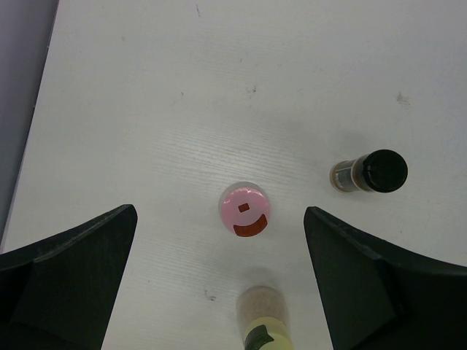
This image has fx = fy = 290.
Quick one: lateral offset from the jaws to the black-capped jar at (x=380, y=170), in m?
0.142 right
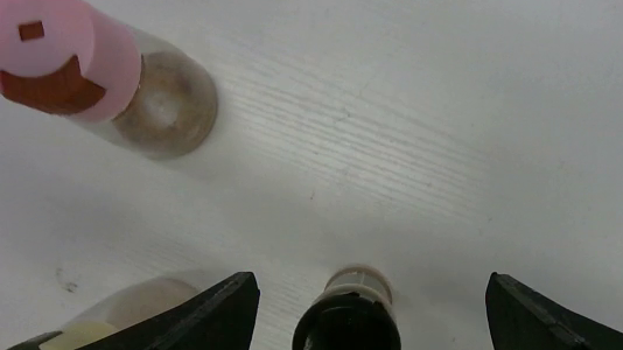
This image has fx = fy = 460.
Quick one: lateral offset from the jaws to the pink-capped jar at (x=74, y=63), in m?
0.108 left
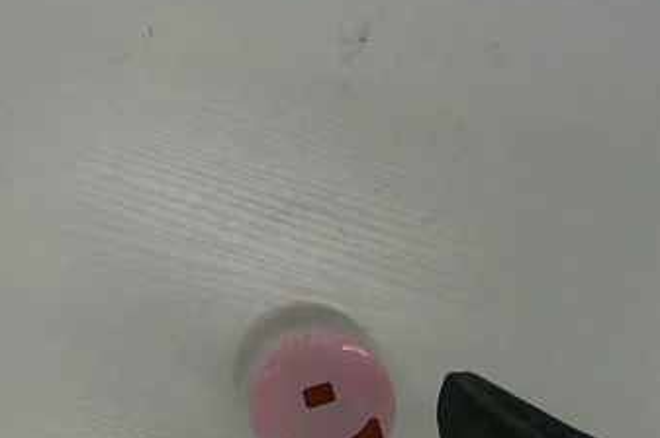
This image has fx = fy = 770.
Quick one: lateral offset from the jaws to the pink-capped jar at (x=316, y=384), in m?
0.028 right
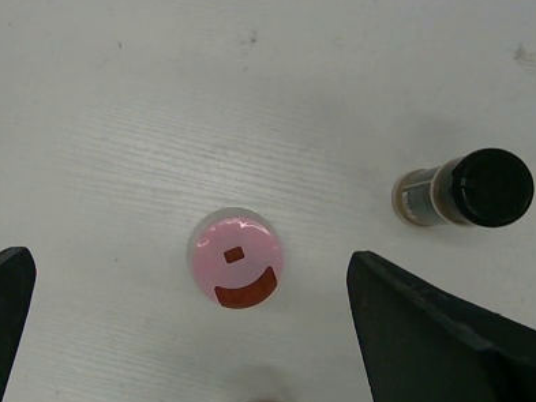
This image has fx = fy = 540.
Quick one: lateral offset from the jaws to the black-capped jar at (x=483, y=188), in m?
0.142 right
